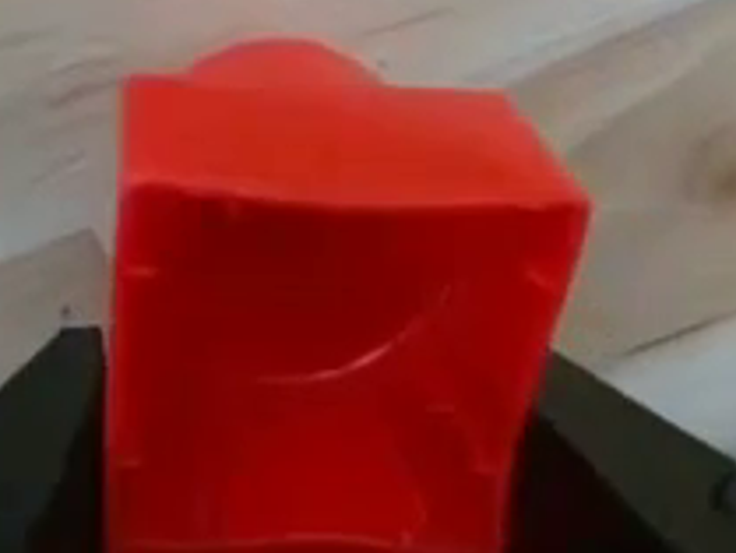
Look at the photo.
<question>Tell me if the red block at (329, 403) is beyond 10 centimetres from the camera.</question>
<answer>no</answer>
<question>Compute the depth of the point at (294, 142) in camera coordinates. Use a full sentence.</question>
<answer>Relative to the camera, the point at (294, 142) sits at a depth of 8 centimetres.</answer>
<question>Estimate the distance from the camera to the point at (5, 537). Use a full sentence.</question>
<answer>The range from the camera to the point at (5, 537) is 6 centimetres.</answer>
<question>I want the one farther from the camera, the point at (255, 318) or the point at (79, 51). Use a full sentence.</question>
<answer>Comparing the point at (255, 318) with the point at (79, 51), the object at greater depth is the point at (79, 51).</answer>
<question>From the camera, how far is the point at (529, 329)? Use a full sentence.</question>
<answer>The point at (529, 329) is at a depth of 8 centimetres.</answer>
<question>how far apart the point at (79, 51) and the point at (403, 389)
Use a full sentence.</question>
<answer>As the crow flies, the point at (79, 51) to the point at (403, 389) is 5 centimetres.</answer>
